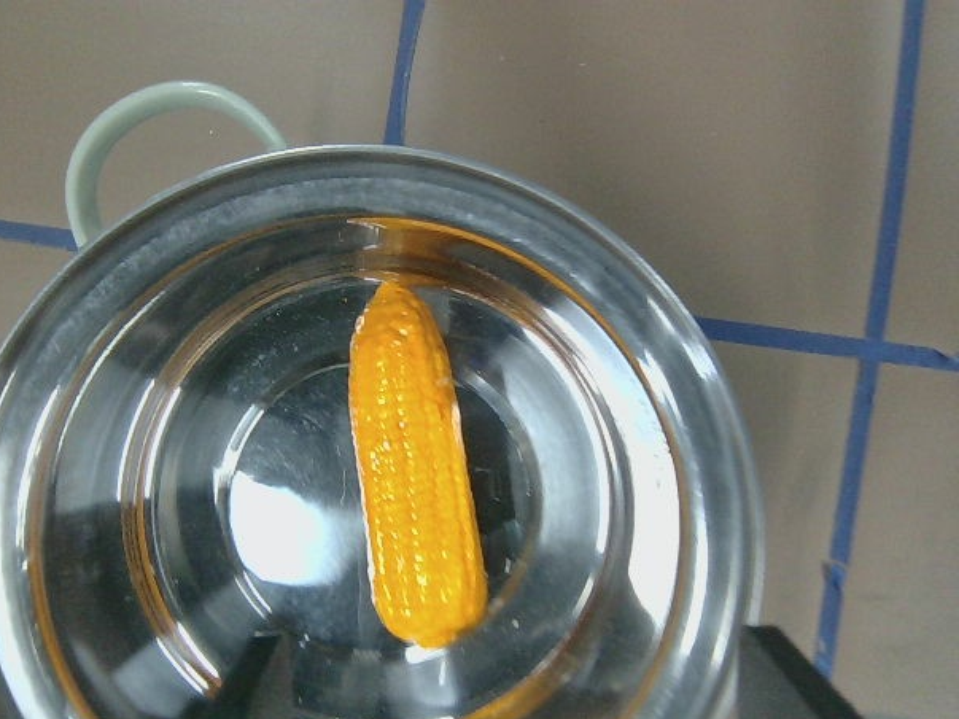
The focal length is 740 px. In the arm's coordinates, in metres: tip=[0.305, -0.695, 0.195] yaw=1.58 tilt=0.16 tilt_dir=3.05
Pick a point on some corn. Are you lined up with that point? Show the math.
Corn: pixel (427, 573)
Where the gripper would land: (482, 556)
Gap right in the picture ≈ -0.021 m
Gap up in the picture ≈ -0.005 m
Picture right, in the arm's axes = (cos(yaw), sin(yaw)) = (cos(1.58), sin(1.58)) = (-0.009, 1.000)
Picture up, in the arm's axes = (-sin(yaw), cos(yaw)) = (-1.000, -0.009)
Move = gap right · picture right + gap up · picture up = -0.021 · (-0.009, 1.000) + (-0.005) · (-1.000, -0.009) = (0.005, -0.021) m
Goal = tip + move = (0.305, -0.695) + (0.005, -0.021) = (0.310, -0.716) m
Distance to move = √(0.005² + (-0.021)²) = 0.022 m
Lined up (within 0.02 m)? 0.022 ≥ 0.02, so no
